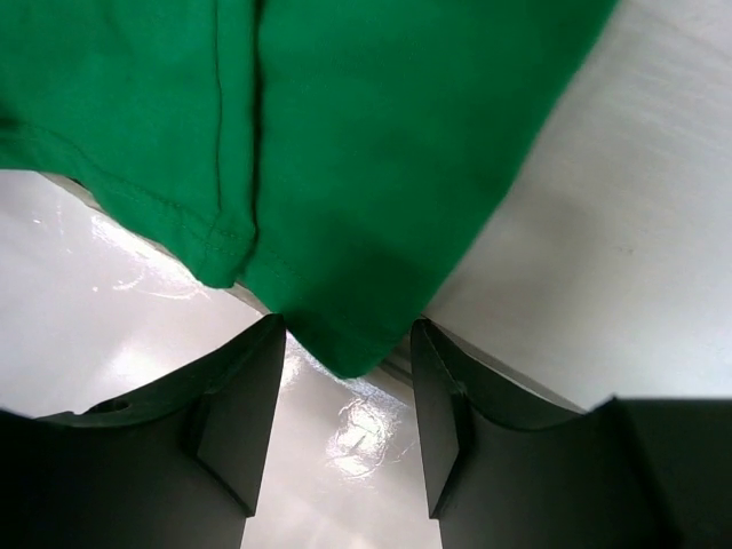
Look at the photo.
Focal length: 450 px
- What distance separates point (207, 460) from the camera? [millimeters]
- 78 millimeters
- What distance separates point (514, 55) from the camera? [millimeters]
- 89 millimeters
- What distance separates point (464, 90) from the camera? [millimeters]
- 98 millimeters
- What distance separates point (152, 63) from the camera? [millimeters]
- 126 millimeters
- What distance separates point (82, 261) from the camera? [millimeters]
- 214 millimeters
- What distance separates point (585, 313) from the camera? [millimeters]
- 119 millimeters
